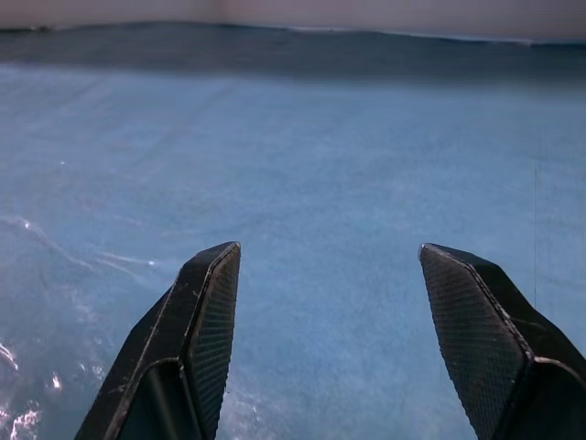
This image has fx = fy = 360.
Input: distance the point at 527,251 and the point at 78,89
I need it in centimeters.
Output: 51.0 centimeters.
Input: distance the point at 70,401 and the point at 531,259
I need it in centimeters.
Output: 22.8 centimeters.
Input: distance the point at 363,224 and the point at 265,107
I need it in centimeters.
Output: 17.8 centimeters.
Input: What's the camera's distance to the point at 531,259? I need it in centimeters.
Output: 17.7 centimeters.
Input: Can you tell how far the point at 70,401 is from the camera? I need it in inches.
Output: 6.4 inches.
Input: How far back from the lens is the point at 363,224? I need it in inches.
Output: 8.3 inches.
